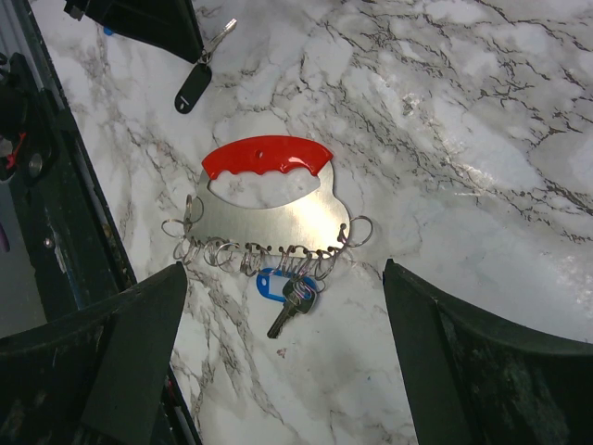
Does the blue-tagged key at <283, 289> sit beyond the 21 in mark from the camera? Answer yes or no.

no

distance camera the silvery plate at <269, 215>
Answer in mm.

about 269 mm

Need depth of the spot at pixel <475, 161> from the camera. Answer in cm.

about 20.5 cm

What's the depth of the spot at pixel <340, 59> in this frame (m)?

about 0.252 m

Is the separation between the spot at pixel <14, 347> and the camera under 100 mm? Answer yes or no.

yes

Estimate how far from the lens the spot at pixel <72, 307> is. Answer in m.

about 0.387 m

